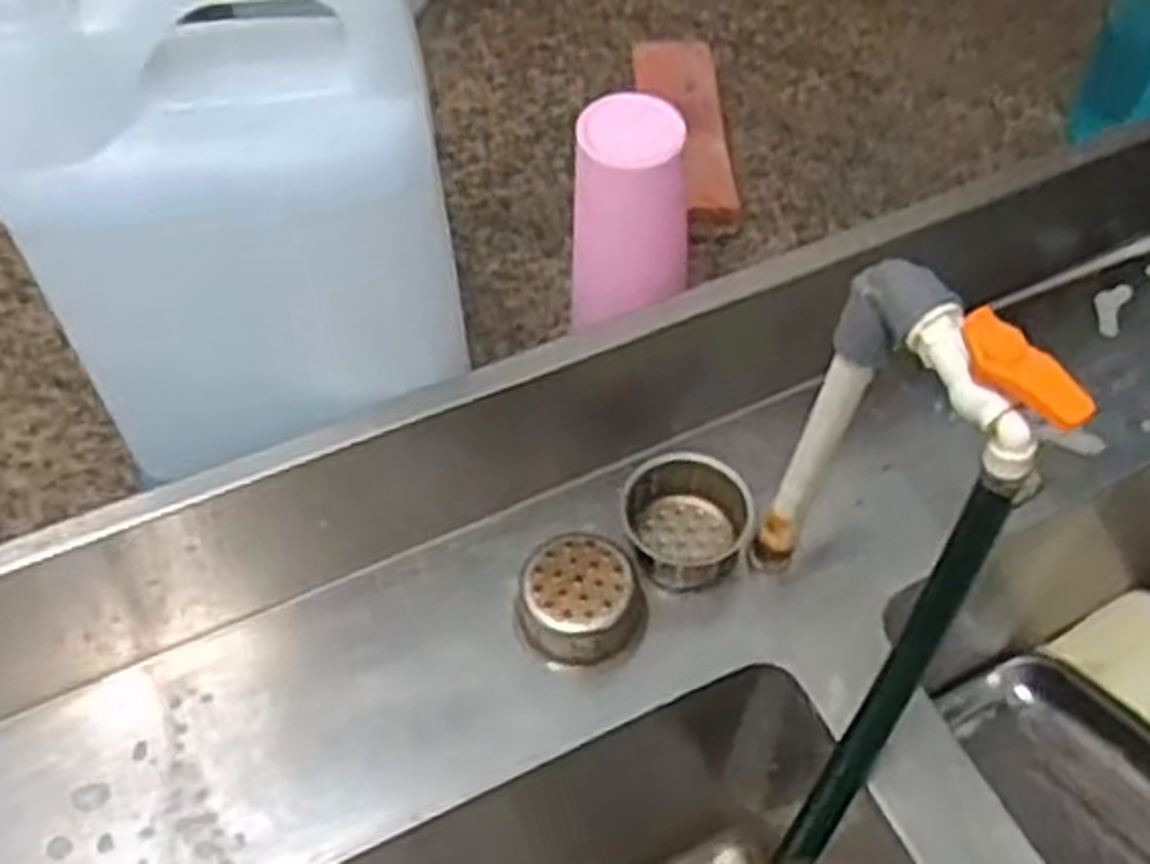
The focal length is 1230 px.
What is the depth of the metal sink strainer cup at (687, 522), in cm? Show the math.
Endpoints: (687, 451), (687, 591)
True size ≈ 8.3 cm
Apparent size = 591 − 451 = 140 px
Depth = focal length × true size / apparent size = 1230 × 8.3 / 140 = 72.9 cm
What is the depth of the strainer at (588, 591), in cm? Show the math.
Endpoints: (580, 531), (581, 666)
True size ≈ 7.6 cm
Apparent size = √((581 − 580)² + (666 − 531)²) = 135 px
Depth = focal length × true size / apparent size = 1230 × 7.6 / 135 = 69.2 cm
